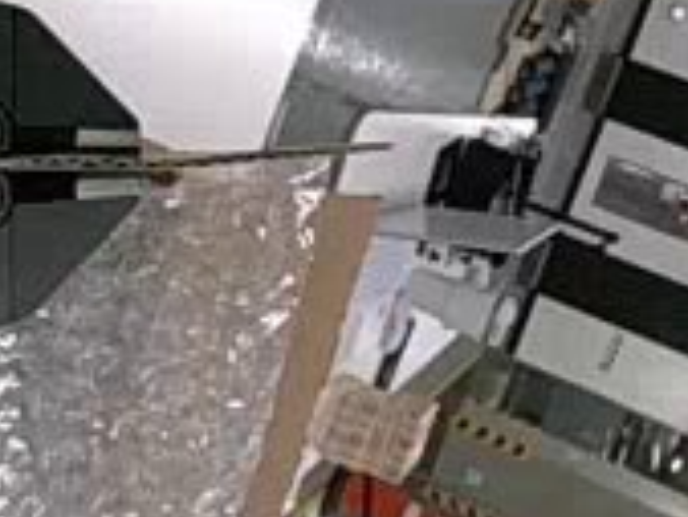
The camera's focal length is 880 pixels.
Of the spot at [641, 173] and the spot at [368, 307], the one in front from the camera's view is the spot at [368, 307].
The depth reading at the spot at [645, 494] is 7.87 m.
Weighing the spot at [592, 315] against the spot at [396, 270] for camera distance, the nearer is the spot at [396, 270].
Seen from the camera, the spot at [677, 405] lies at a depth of 10.09 m.
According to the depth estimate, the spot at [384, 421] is 1.33 m from the camera.
